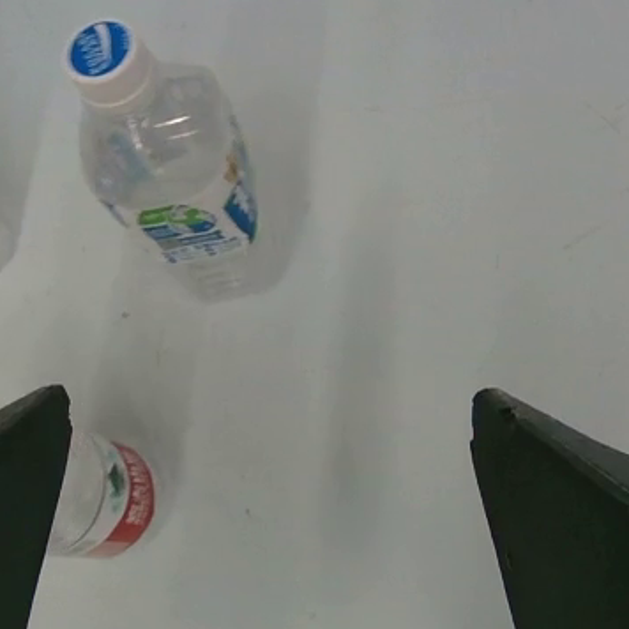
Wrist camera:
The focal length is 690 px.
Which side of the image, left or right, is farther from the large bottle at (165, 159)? Right.
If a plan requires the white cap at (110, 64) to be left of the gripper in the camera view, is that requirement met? Yes.
